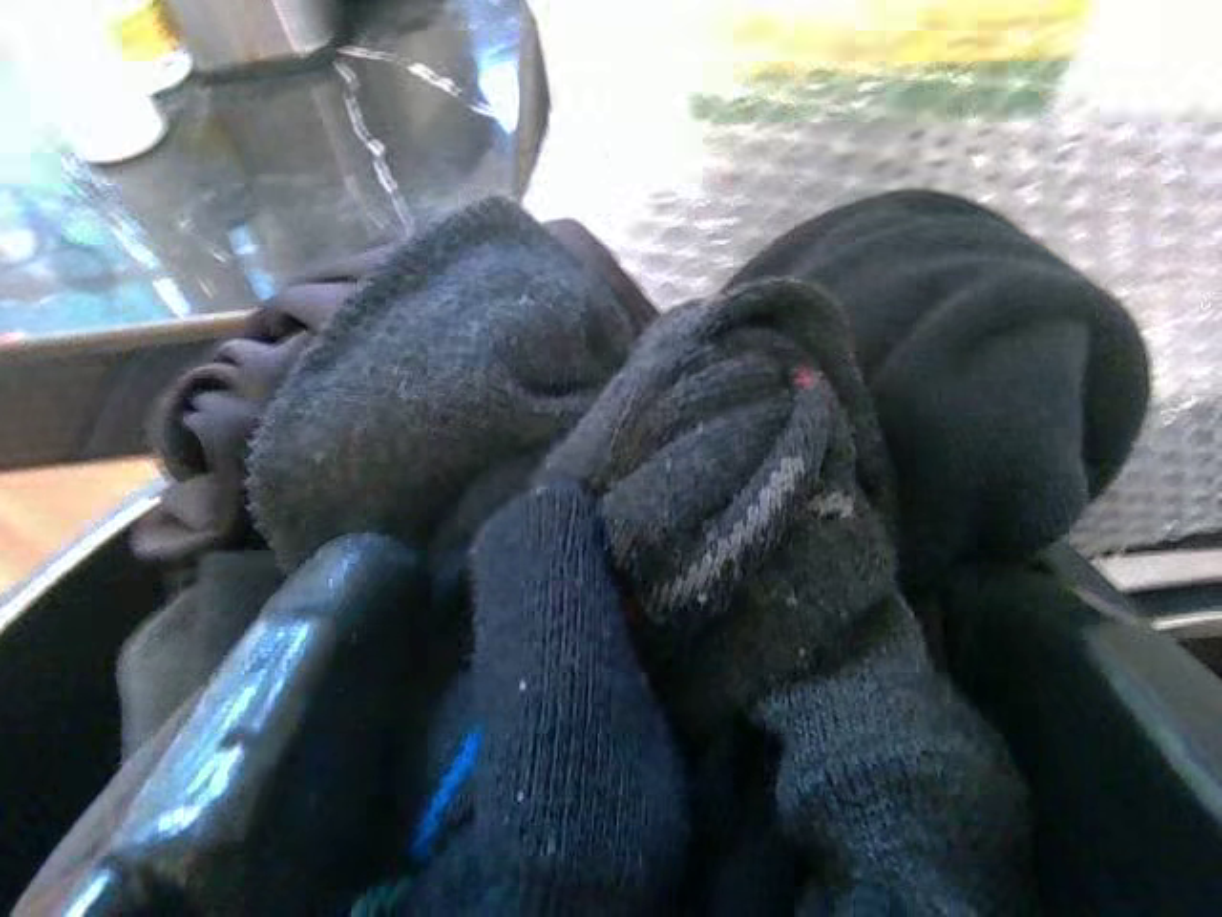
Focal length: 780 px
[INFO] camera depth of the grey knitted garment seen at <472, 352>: 10.2 centimetres.
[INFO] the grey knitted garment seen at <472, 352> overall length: 6.0 centimetres.
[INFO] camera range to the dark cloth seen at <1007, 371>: 8.8 centimetres.
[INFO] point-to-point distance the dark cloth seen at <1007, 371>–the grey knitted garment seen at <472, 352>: 6.5 centimetres.
